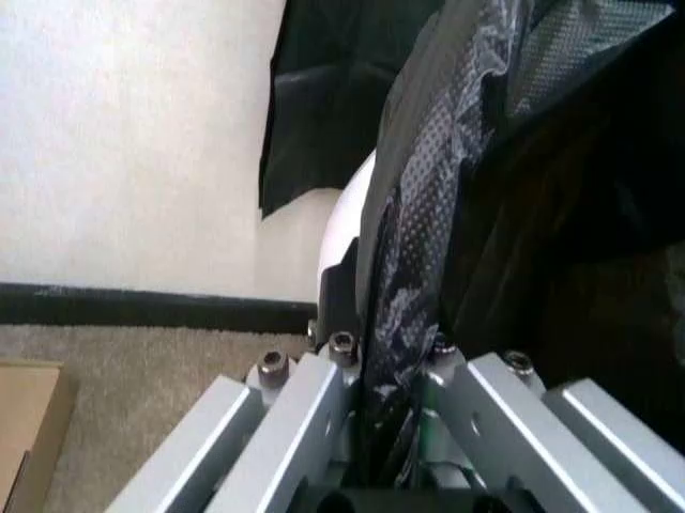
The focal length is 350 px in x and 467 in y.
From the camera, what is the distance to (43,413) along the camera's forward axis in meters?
0.334

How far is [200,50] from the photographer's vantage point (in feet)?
0.992

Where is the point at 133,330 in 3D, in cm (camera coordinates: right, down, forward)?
(-27.7, 7.3, 45.9)

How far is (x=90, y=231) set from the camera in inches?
14.89

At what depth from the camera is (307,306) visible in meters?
0.512

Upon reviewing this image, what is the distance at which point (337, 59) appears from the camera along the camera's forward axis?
0.946 ft

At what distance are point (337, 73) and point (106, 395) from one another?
1.266 ft

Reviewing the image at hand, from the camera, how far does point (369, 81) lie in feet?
1.026

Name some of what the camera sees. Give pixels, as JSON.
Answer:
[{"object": "trash bin", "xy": [345, 220]}]

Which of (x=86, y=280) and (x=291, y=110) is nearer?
(x=291, y=110)

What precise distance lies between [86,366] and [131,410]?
7.4 centimetres

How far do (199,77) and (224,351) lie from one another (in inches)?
11.05

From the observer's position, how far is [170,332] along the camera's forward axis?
0.472 metres

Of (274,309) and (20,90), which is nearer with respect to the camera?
(20,90)

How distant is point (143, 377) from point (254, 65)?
32.0 centimetres

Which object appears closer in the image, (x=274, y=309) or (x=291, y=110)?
(x=291, y=110)

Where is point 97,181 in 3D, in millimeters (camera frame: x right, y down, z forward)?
(-247, -59, 349)

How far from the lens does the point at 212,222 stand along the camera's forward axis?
1.322 feet
